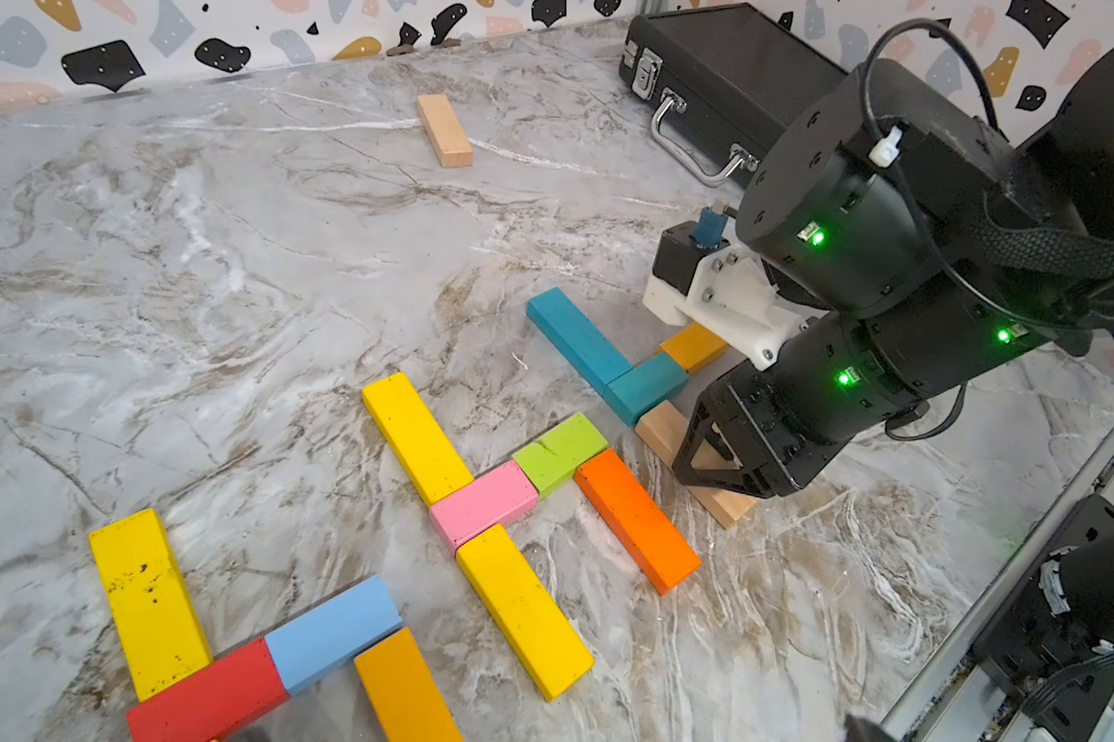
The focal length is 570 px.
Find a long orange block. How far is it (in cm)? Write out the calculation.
Pixel: (613, 489)
Opposite edges: (591, 460), (683, 579)
Size in the image = sqrt((683 - 591)**2 + (579 - 460)**2) = 150 px
Physical size ~ 8.8 cm
Distance = focal length * physical size / size in the image = 570 * 8.8 / 150 = 33.4 cm
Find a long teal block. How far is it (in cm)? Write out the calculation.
Pixel: (568, 328)
Opposite edges: (537, 296), (615, 379)
Size in the image = sqrt((615 - 537)**2 + (379 - 296)**2) = 114 px
Physical size ~ 8.7 cm
Distance = focal length * physical size / size in the image = 570 * 8.7 / 114 = 43.5 cm
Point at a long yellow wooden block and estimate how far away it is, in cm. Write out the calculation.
Pixel: (551, 651)
Opposite edges: (477, 537), (572, 683)
Size in the image = sqrt((572 - 477)**2 + (683 - 537)**2) = 174 px
Physical size ~ 8.8 cm
Distance = focal length * physical size / size in the image = 570 * 8.8 / 174 = 28.8 cm
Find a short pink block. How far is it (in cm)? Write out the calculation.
Pixel: (495, 500)
Opposite edges: (438, 531), (528, 481)
Size in the image = sqrt((528 - 438)**2 + (531 - 481)**2) = 103 px
Physical size ~ 6.0 cm
Distance = focal length * physical size / size in the image = 570 * 6.0 / 103 = 33.2 cm
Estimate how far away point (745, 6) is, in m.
0.693
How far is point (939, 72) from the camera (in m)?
0.596
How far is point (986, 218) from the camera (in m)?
0.191
